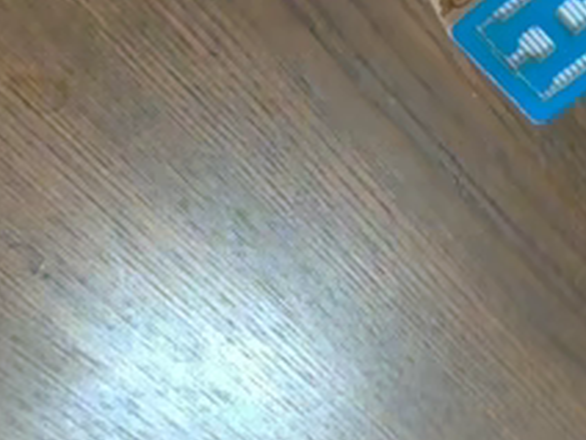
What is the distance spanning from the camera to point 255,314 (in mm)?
246

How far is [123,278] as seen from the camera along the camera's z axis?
23.6 centimetres

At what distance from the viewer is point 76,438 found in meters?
0.272

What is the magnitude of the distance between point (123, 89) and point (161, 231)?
0.041 m

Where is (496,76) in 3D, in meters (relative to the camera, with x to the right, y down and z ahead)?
(0.038, -0.027, 0.172)

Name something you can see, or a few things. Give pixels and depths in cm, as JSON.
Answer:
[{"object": "blue-faced block", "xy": [548, 6], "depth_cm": 16.4}]

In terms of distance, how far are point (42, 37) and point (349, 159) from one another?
78mm

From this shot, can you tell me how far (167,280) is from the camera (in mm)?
237

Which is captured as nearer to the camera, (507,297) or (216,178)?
(216,178)

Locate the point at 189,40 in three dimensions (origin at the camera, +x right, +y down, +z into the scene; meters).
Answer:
(-0.023, -0.040, 0.196)

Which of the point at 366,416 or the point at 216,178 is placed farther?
the point at 366,416

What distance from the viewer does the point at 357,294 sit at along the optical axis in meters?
0.244

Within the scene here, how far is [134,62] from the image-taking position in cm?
19.9

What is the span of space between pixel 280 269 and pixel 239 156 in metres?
0.037

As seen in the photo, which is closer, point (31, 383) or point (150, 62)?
point (150, 62)

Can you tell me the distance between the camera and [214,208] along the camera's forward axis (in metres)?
0.224

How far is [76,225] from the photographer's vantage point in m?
0.225
